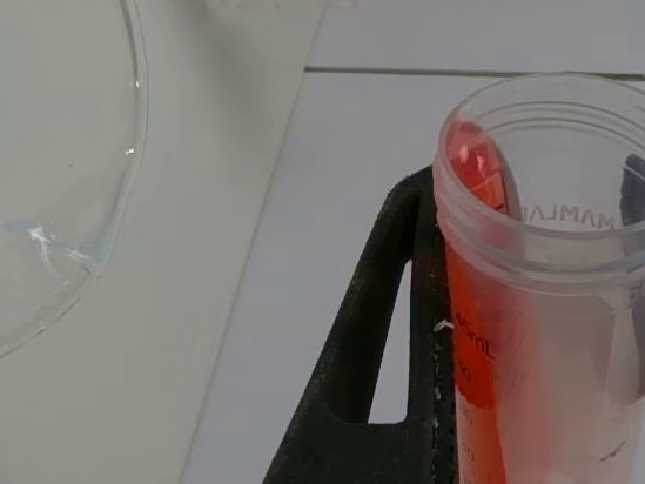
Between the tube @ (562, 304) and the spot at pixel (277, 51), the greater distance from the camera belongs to the spot at pixel (277, 51).
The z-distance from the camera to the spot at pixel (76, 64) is 28.9 centimeters.
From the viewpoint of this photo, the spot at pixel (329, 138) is 43.1 centimeters away.
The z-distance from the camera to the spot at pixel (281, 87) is 43.5 centimeters.
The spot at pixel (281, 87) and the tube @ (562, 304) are 32.8 centimeters apart.
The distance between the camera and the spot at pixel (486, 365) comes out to 14.6 centimeters.
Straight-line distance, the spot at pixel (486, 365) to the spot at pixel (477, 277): 2.1 centimeters.
